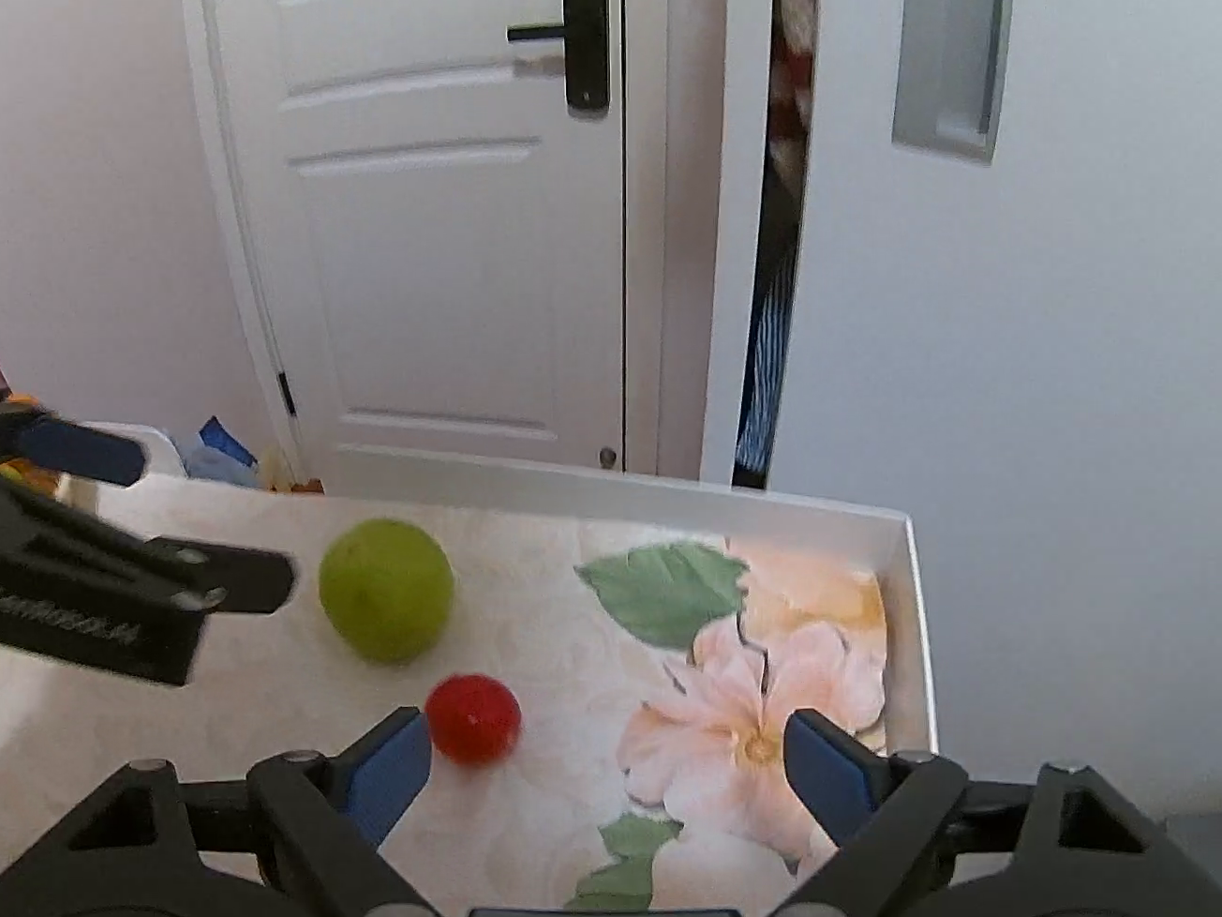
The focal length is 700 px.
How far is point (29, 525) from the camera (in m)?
0.108
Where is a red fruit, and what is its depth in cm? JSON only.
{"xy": [472, 716], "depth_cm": 22.1}
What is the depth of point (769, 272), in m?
0.291
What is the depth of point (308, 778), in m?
0.090
